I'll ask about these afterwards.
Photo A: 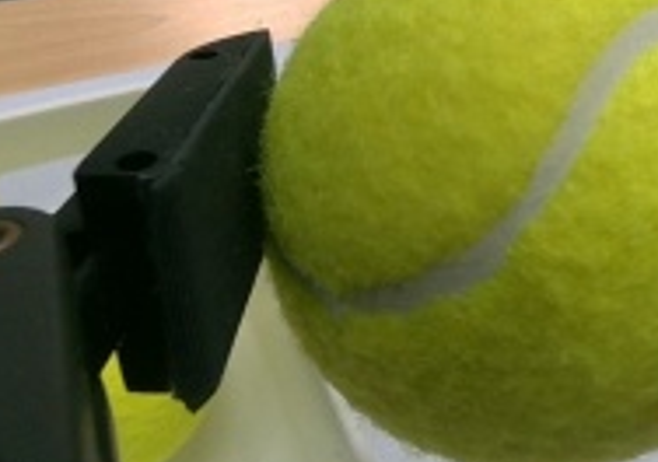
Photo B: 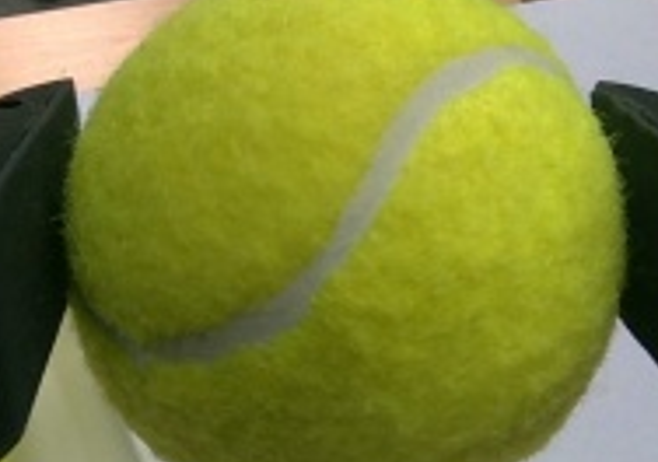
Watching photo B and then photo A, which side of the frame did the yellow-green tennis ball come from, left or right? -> left
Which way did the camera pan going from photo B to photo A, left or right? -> left
